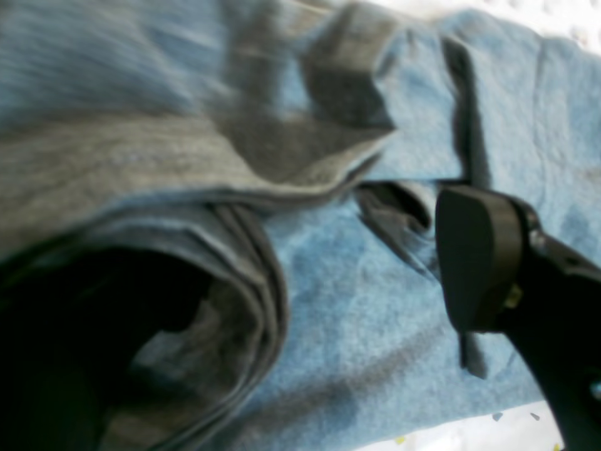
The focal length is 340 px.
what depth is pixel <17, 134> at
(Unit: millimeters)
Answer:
97
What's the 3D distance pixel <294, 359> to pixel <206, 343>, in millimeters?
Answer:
32
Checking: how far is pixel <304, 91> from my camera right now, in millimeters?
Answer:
118
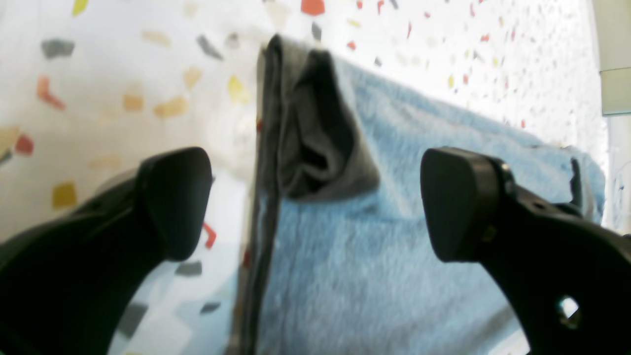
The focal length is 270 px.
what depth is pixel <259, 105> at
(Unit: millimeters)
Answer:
131
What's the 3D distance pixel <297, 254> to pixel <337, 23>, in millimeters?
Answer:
132
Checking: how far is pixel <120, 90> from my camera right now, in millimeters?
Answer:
101
